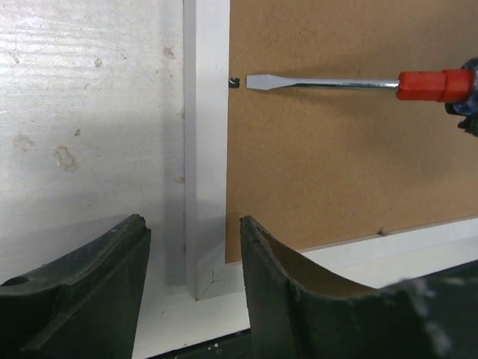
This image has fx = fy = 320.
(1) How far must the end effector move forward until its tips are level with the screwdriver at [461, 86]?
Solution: 2.0 centimetres
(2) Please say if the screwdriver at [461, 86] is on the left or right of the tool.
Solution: right
